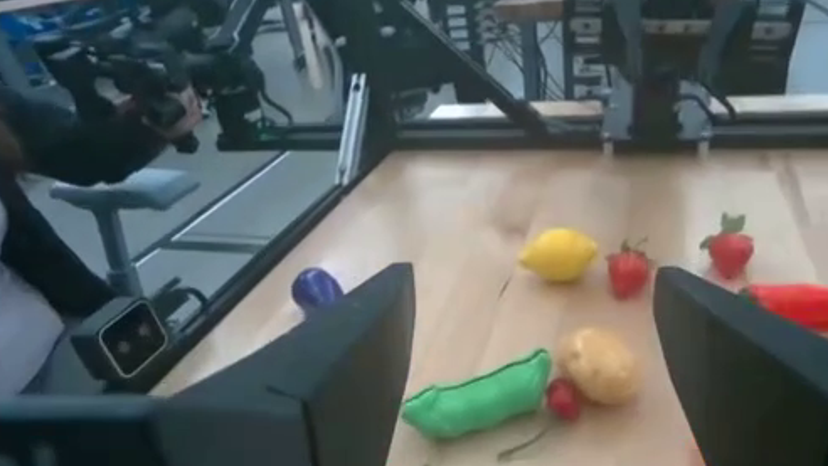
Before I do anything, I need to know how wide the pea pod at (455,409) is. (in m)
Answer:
It's about 0.028 meters across.
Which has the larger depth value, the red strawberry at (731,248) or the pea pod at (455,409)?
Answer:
Probably the red strawberry.
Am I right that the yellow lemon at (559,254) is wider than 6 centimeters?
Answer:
no
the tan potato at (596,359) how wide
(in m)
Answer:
Around 0.052 meters across.
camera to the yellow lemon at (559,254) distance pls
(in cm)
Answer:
Looks like 43.2 centimeters.
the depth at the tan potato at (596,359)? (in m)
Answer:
About 0.323 meters.
